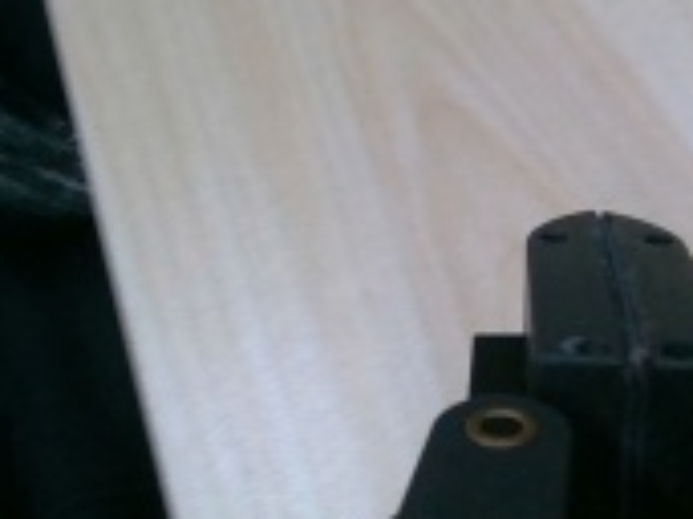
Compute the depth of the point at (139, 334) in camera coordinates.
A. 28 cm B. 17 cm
B
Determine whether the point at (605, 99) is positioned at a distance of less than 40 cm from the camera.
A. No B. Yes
B
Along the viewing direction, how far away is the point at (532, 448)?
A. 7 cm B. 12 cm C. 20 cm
A
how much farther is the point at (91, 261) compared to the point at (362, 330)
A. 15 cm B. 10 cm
B
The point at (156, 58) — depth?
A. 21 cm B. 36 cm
A
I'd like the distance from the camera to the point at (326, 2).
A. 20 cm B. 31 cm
A
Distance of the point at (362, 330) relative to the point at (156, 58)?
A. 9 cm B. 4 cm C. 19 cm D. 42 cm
A
